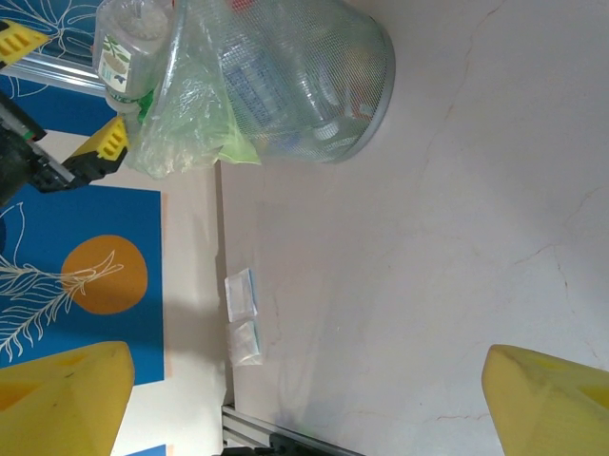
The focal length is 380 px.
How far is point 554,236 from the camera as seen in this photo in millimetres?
322

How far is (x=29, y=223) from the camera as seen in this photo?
27.42 inches

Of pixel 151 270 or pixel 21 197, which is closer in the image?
pixel 21 197

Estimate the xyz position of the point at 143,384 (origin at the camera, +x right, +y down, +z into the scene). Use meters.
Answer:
(-0.322, 0.317, 0.750)

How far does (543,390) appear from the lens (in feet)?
0.236

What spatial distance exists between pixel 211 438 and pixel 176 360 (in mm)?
189

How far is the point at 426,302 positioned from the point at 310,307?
0.218m

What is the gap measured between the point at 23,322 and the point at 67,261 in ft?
0.413

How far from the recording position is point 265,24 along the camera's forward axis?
354mm

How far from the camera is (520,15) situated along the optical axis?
35.4 centimetres

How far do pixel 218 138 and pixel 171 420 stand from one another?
647mm

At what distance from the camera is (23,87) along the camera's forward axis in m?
0.734

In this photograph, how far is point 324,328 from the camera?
1.850 feet

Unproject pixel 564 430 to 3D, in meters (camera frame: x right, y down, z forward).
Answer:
(0.047, 0.036, 0.066)

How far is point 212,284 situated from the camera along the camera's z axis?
88.9cm

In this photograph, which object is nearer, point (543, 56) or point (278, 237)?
point (543, 56)

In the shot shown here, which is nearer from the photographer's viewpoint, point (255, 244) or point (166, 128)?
point (166, 128)

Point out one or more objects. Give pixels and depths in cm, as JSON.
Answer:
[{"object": "bin", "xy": [286, 85], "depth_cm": 39.4}]
